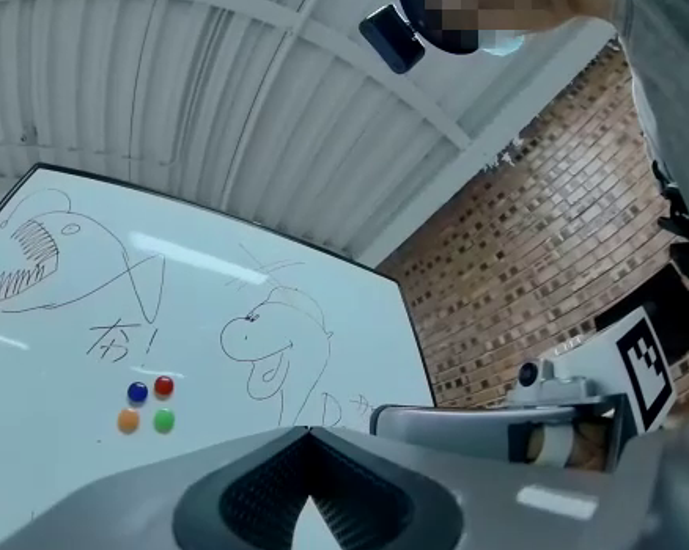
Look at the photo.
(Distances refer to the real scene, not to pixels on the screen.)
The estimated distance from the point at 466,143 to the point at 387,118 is 63 centimeters.
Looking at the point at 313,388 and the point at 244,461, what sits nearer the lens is the point at 244,461.
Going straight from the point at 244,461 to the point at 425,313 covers 167 centimeters.
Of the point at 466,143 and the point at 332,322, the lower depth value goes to the point at 332,322.
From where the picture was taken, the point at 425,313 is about 161 centimeters away.
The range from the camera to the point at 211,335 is 37 centimeters.
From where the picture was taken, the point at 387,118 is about 155 centimeters away.
